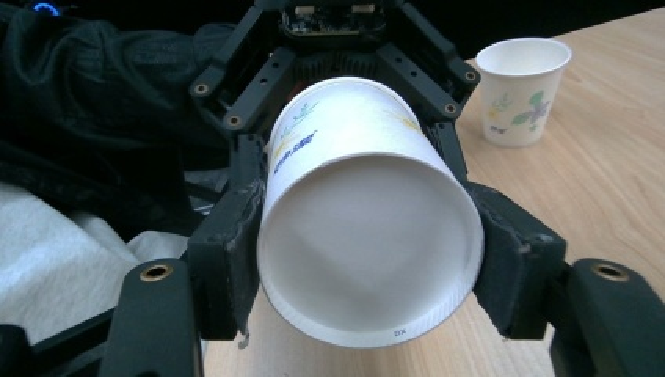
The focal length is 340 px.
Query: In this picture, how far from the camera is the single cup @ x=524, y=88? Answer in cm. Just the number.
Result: 27.8
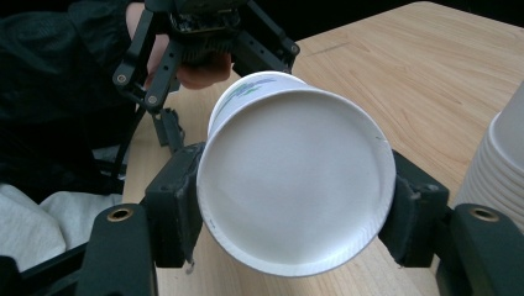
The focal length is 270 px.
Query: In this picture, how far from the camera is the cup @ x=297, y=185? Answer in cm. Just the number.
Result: 7.4
